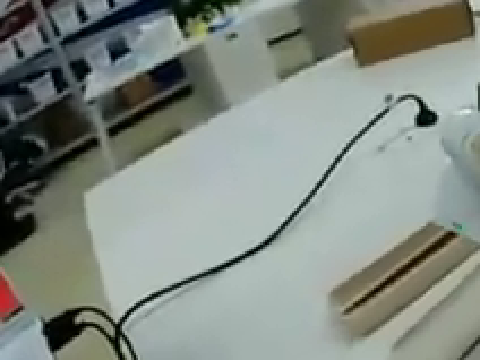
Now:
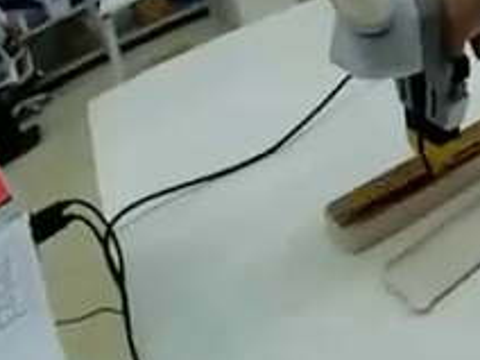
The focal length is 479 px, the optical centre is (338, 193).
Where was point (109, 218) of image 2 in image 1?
[118, 318]
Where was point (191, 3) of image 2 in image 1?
[174, 82]
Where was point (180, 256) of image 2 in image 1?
[191, 352]
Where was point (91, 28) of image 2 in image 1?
[78, 112]
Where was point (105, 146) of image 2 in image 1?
[105, 241]
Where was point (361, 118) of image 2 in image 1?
[356, 200]
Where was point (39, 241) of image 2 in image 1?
[55, 349]
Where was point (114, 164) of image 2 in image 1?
[116, 260]
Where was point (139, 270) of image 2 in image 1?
out of view
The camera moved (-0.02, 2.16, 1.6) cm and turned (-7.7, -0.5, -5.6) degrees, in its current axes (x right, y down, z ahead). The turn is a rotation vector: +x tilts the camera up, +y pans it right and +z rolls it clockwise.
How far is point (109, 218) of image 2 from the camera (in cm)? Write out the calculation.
Match in image 1: (118, 318)
Lens distortion: too large to triangulate
Depth by eye ≈ 55.3 cm
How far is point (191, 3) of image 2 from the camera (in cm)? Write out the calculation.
Match in image 1: (174, 82)
Lens distortion: too large to triangulate
Depth by eye ≈ 468.7 cm
